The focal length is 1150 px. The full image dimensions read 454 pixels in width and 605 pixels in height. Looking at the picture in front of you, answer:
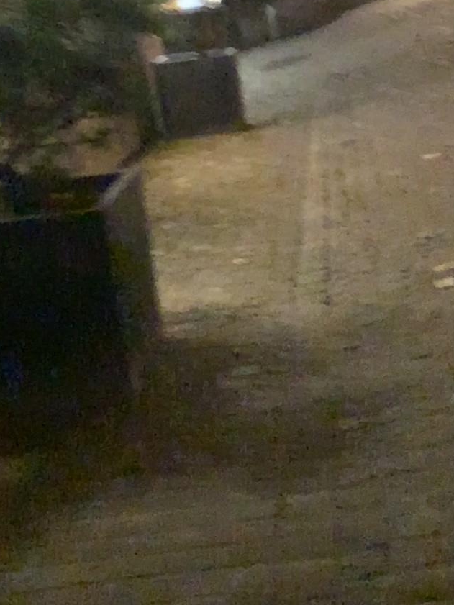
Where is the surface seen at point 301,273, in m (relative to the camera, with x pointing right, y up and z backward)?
(0.29, 0.11, -4.49)

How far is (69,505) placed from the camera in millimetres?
2912

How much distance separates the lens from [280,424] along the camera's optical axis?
3.17 m

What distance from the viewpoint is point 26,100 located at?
3.35m

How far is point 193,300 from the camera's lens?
14.4 feet

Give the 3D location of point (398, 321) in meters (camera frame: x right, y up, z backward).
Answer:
(0.56, -0.06, -3.74)

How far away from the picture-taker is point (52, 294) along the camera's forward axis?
3.45 m

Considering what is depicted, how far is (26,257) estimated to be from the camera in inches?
135

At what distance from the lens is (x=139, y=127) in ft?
11.3

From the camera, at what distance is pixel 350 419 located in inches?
122

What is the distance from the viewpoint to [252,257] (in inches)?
190
